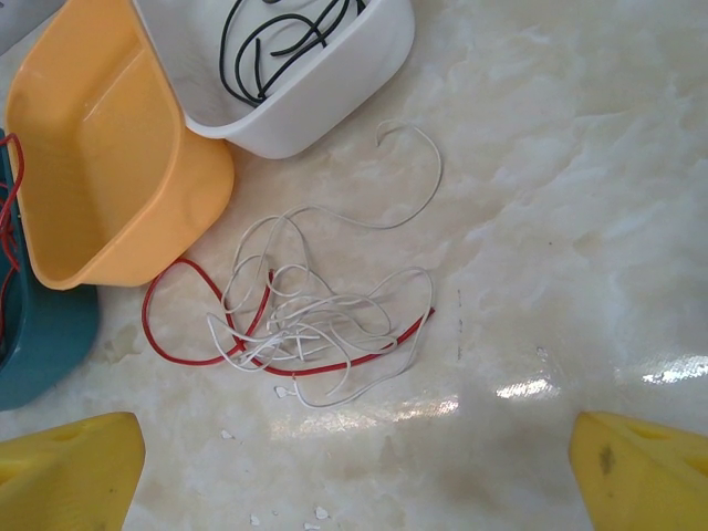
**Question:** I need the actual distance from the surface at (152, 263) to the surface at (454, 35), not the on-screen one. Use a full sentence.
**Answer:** The Euclidean distance from the surface at (152, 263) to the surface at (454, 35) measures 0.254 m.

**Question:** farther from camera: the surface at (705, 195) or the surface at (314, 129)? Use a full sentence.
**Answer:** In this photo, of the surface at (705, 195) and the surface at (314, 129), the more distant one is the surface at (314, 129).

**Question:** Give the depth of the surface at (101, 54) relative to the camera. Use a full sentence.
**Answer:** The surface at (101, 54) lies at roughly 0.395 m from the camera.

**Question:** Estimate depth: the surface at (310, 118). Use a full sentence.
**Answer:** The camera depth at the surface at (310, 118) is 0.265 m.

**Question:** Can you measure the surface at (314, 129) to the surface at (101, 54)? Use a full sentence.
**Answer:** The segment joining the surface at (314, 129) and the surface at (101, 54) has a length of 0.260 m.

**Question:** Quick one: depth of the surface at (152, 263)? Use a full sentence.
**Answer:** The surface at (152, 263) has a depth from the camera of 0.309 m.

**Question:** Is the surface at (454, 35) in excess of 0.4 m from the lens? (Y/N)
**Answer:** N

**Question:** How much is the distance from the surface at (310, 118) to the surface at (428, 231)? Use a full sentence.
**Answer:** Measured point to point, the surface at (310, 118) and the surface at (428, 231) are 0.100 m apart.

